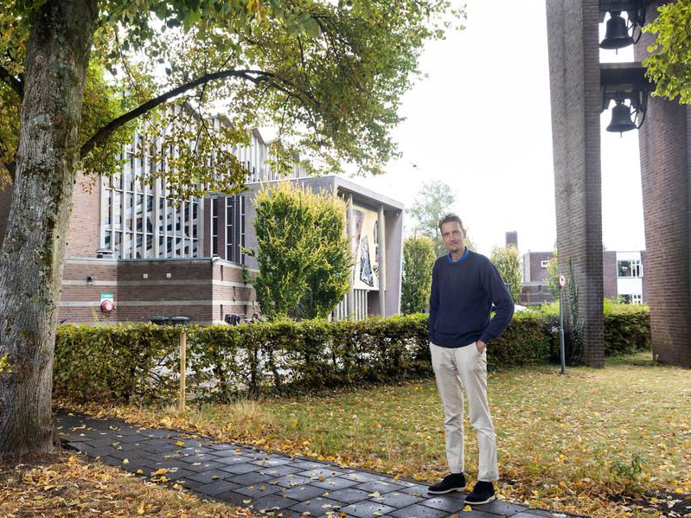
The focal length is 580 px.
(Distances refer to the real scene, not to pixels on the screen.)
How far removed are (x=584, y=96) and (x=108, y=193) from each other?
34.9 m

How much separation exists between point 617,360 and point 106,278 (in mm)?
23232

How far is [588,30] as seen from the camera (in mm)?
14749

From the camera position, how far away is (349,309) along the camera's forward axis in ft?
128

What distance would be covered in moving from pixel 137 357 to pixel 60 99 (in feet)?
13.3

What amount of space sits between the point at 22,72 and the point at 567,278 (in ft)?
43.0

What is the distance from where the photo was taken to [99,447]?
6.02m

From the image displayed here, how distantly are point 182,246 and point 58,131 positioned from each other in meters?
41.8

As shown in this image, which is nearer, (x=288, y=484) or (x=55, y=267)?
(x=288, y=484)

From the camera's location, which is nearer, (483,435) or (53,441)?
(483,435)

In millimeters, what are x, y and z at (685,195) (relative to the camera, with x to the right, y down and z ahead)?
(8340, -1549, 14436)

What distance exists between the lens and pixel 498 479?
16.1 feet

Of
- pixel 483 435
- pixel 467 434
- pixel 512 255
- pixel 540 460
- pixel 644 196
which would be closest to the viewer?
pixel 483 435

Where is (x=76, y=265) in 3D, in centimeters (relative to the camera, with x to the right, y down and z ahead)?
(-1311, 34, 2814)

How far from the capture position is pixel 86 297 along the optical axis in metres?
28.2

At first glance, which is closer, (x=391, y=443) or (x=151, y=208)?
(x=391, y=443)

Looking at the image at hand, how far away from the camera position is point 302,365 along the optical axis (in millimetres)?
10027

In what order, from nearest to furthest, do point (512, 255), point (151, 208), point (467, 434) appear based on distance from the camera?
point (467, 434) → point (151, 208) → point (512, 255)

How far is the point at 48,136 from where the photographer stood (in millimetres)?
5835

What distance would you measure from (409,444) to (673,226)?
38.4 feet

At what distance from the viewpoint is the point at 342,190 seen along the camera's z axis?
3753 cm

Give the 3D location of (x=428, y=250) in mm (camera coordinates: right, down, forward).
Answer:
(6001, -625, 42267)

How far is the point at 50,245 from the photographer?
5.85m
